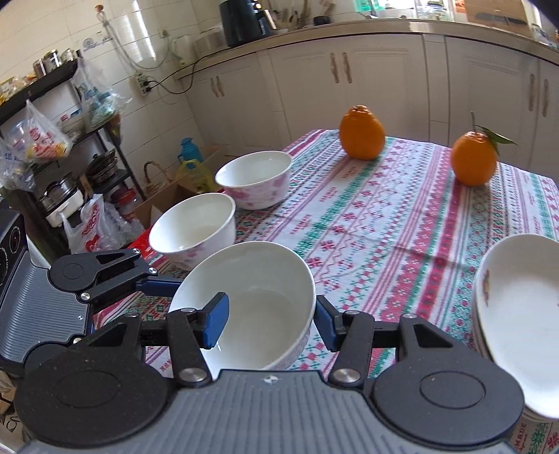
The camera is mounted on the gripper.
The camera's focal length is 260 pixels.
- Find the real distance, not the image one, between the spot at x=75, y=100 and the spot at x=217, y=277.
- ~1693 mm
- how far the spot at x=139, y=244 from the spot at x=467, y=300
- Looks like 723 mm.
- the depth at the spot at x=139, y=244?
- 659 mm from the camera.
